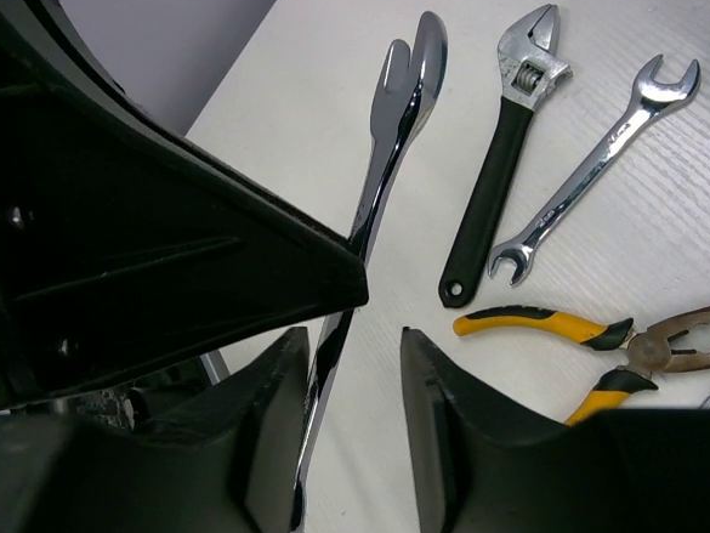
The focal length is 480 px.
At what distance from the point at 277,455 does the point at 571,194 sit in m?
0.234

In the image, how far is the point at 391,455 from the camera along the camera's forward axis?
315 mm

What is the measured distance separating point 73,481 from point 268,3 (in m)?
0.513

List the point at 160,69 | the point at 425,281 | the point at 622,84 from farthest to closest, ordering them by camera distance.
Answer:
the point at 160,69, the point at 425,281, the point at 622,84

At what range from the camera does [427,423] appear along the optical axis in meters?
0.091

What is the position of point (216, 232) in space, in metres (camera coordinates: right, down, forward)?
(-0.033, -0.008, 0.113)

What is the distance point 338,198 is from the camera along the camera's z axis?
1.213 ft

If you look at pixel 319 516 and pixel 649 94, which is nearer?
pixel 649 94

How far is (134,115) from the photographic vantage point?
0.371ft

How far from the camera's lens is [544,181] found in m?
0.281

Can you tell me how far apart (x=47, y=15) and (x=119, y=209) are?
46 mm

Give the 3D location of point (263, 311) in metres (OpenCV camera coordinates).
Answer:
(-0.023, 0.011, 0.122)

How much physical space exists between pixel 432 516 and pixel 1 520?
3.03 inches

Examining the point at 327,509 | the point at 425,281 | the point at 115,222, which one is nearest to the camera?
the point at 115,222

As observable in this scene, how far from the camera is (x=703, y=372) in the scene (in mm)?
226

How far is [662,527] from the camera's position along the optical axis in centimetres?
2.8

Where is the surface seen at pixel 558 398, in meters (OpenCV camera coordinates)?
(0.112, 0.073, 0.261)

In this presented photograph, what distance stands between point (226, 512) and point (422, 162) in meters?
0.294

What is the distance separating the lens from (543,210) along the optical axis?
277 mm

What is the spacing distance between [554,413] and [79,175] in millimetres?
253

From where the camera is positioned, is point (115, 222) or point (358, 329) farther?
point (358, 329)

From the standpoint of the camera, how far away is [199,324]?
11.7 cm

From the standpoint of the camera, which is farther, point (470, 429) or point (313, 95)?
point (313, 95)
